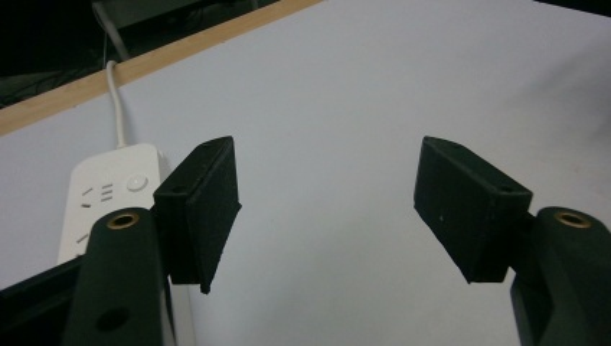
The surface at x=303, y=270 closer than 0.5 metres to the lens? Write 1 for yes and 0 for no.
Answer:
1
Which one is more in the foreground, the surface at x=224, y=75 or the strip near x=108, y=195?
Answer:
The strip near x=108, y=195.
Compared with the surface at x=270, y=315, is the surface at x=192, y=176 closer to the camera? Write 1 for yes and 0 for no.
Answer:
1
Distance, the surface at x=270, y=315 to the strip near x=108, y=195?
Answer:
Approximately 0.147 metres.
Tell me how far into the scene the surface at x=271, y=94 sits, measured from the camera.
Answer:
Approximately 0.356 metres.
